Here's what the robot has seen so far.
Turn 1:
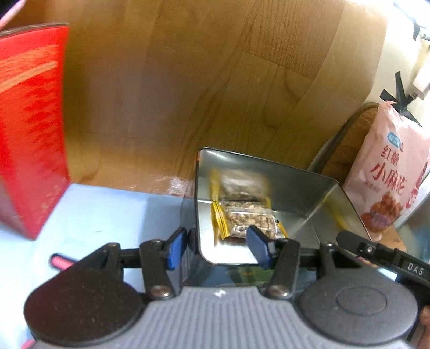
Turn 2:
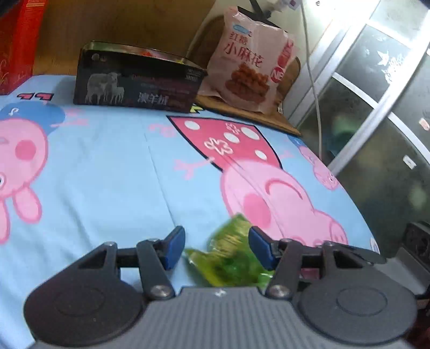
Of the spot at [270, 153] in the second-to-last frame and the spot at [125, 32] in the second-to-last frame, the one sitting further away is the spot at [270, 153] in the second-to-last frame.
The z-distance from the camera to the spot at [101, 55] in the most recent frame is 183 mm.
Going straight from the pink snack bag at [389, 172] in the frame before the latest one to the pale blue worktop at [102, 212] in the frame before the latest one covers 397 mm.
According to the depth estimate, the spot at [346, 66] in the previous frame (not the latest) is 170 mm from the camera.
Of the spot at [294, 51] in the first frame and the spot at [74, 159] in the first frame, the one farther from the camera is the spot at [74, 159] in the first frame.
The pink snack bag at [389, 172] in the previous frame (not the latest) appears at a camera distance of 225 mm.
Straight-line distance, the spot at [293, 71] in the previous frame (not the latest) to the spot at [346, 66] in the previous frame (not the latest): 72 mm.
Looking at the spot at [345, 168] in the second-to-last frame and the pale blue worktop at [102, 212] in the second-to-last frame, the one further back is the spot at [345, 168] in the second-to-last frame.
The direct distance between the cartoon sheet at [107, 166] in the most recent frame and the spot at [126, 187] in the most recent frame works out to 32 mm.
